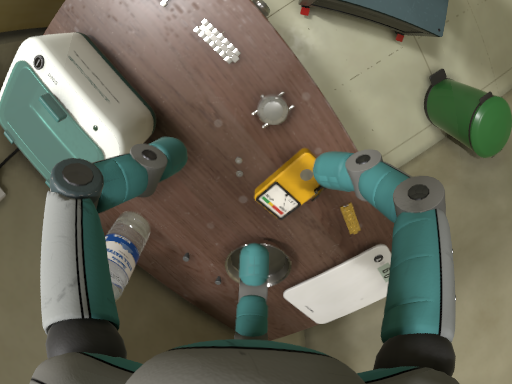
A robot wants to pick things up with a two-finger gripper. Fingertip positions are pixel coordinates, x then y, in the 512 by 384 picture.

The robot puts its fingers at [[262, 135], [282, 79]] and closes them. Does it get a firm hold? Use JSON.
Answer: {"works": false, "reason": "slips"}

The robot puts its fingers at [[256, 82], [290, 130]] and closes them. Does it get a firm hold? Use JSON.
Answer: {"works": true}

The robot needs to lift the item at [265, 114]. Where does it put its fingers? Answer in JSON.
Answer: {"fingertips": [[249, 87], [293, 128]]}

